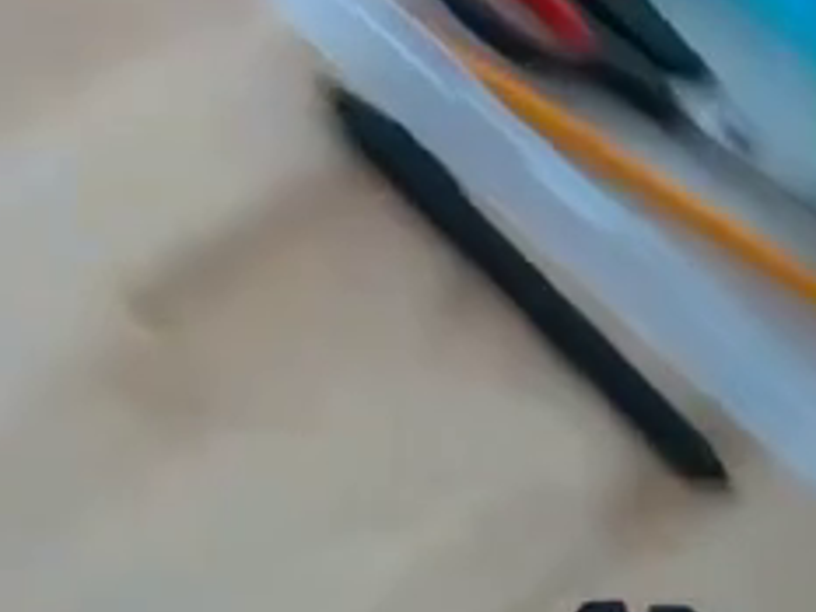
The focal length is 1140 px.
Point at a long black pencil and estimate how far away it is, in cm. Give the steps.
Position in the image: (390, 148)
Edge pixels: (330, 90), (723, 483)
Apparent span = √((723 - 330)² + (483 - 90)²) = 556 px
True span ≈ 14.6 cm
Depth = focal length · true span / apparent span = 1140 · 14.6 / 556 = 29.9 cm
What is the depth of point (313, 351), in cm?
26.7
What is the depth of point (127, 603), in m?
0.225
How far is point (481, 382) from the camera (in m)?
0.281
